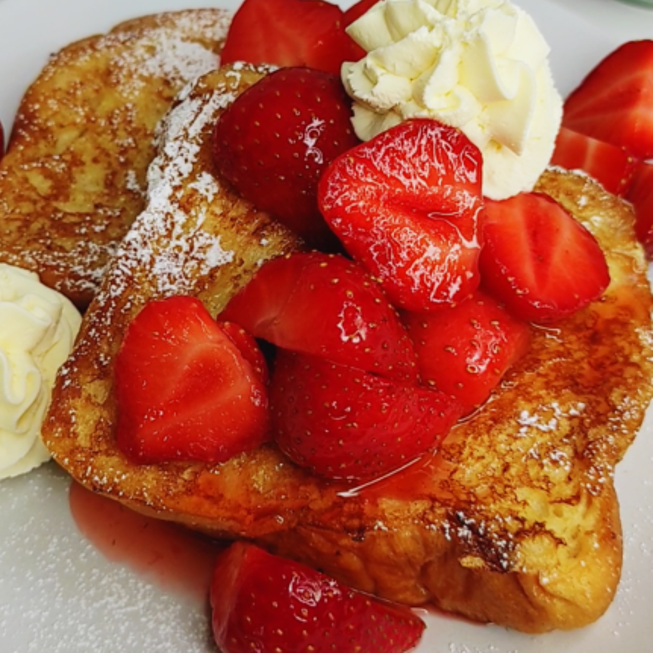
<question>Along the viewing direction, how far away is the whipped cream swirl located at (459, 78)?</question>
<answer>The camera sees the whipped cream swirl located at (459, 78) at a depth of 11.6in.</answer>
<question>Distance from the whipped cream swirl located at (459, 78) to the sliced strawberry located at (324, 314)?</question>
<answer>Measured in 3D, the distance from the sliced strawberry located at (324, 314) to the whipped cream swirl located at (459, 78) is 2.7in.</answer>
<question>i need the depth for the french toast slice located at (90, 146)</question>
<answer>The camera's distance to the french toast slice located at (90, 146) comes out to 14.4in.</answer>
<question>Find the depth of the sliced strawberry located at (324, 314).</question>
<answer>The distance from the camera to the sliced strawberry located at (324, 314) is 10.4in.</answer>
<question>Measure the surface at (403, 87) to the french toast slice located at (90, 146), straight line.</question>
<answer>Measured point to point, the surface at (403, 87) and the french toast slice located at (90, 146) are 4.2in apart.</answer>
